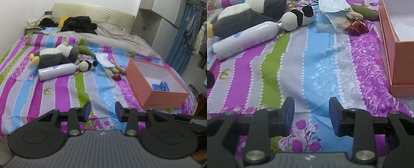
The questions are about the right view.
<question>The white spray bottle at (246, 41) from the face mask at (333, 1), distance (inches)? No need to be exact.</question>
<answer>12 inches</answer>
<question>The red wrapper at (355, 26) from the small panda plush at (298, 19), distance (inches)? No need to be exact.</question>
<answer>7 inches</answer>
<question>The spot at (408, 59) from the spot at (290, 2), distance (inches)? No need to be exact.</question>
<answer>22 inches</answer>
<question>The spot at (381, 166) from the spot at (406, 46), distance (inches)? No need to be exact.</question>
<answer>9 inches</answer>
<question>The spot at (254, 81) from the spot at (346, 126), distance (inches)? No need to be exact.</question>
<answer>15 inches</answer>
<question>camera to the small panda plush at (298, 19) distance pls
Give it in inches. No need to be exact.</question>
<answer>21 inches</answer>
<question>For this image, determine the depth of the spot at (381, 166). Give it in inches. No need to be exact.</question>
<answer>2 inches</answer>
